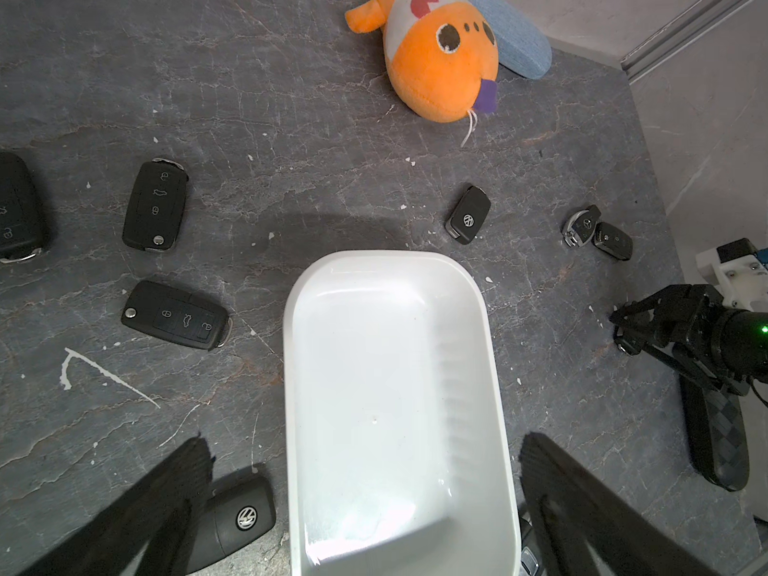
From the fingertips, the distance to the black three-button flip key at (x=172, y=315) comes to 0.190 metres.
